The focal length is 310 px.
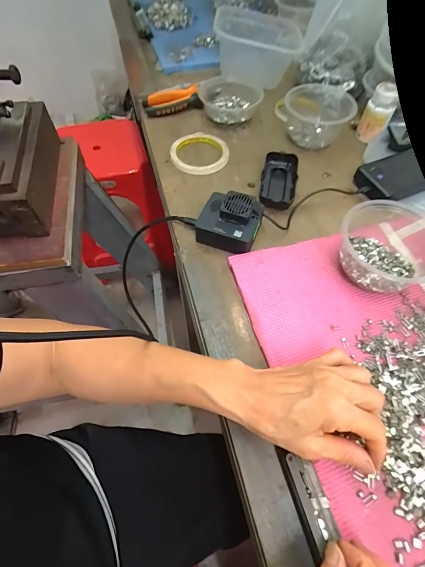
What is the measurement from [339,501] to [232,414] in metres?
0.125

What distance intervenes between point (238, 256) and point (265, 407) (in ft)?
0.662

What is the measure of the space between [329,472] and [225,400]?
122mm

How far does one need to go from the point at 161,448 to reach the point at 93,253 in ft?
2.581

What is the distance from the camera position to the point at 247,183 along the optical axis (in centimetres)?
48.5

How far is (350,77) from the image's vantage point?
569 millimetres

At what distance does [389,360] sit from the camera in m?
0.329

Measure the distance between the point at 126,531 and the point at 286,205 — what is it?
47.9 cm

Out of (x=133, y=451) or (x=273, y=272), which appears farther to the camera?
(x=133, y=451)

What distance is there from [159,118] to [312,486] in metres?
0.596

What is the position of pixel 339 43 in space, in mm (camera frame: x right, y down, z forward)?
(247, -465, 595)

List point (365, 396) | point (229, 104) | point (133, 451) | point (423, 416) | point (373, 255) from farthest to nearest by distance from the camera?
1. point (229, 104)
2. point (133, 451)
3. point (373, 255)
4. point (423, 416)
5. point (365, 396)

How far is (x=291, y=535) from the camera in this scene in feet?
0.877

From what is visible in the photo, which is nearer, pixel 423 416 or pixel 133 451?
pixel 423 416

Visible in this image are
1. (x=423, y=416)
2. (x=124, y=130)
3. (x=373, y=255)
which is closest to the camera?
(x=423, y=416)

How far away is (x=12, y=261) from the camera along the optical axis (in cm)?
45.2

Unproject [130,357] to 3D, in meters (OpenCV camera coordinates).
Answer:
(-0.079, 0.071, 0.295)

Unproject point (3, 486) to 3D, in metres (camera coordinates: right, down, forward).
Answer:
(-0.167, 0.162, 0.245)

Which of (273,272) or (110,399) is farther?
(273,272)

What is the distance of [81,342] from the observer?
0.971 ft

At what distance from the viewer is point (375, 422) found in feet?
0.812

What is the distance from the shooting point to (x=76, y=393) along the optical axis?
0.304 m

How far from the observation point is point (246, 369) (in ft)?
0.922
